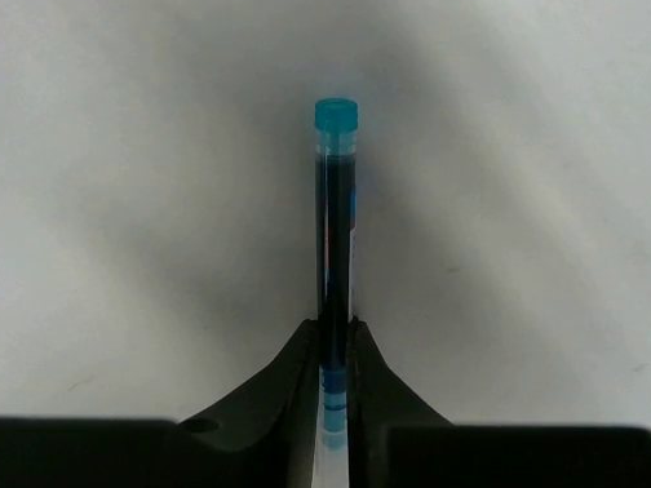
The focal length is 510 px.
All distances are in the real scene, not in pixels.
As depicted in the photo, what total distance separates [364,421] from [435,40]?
0.08m

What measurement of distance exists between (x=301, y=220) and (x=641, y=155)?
86mm

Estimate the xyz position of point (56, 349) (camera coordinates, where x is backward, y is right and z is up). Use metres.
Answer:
(-0.162, -0.085, -0.033)

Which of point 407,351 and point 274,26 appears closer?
point 274,26

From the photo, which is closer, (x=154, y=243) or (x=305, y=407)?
(x=305, y=407)

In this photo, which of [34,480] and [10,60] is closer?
[34,480]

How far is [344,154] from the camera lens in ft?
0.39

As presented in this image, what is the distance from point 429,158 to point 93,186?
0.09m

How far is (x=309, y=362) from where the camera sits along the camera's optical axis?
0.363 feet

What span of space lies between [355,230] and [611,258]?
7.2 centimetres

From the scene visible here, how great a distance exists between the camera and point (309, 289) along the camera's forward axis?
14.6cm

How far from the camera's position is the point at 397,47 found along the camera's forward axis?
0.11 meters

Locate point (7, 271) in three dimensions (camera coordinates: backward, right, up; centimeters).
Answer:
(-14.7, -9.0, -0.8)

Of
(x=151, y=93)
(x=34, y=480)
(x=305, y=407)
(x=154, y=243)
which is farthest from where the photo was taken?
(x=154, y=243)

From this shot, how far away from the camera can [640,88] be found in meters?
0.11

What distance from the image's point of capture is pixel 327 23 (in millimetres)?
110

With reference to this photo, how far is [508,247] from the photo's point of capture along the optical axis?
135mm

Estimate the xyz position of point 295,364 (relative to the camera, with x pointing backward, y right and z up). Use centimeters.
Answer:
(-10.5, -0.6, -2.5)

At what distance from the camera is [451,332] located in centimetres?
15.1

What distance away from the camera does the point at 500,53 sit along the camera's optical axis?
110mm

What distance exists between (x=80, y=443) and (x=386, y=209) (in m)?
0.10

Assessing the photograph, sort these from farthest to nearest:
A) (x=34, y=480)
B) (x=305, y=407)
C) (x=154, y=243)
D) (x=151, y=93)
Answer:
(x=154, y=243) > (x=151, y=93) > (x=305, y=407) > (x=34, y=480)
